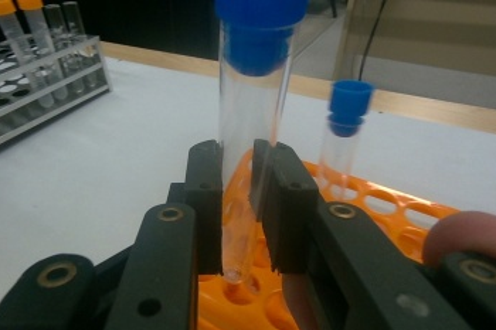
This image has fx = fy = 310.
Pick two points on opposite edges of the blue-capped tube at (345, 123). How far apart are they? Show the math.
True size ≈ 5.2 cm
Opposite edges: (331, 193), (354, 80)
Size in pixels = √((354 - 331)² + (193 - 80)²) = 115 px
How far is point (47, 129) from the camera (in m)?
0.352
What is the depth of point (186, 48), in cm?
148.6
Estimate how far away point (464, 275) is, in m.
0.054
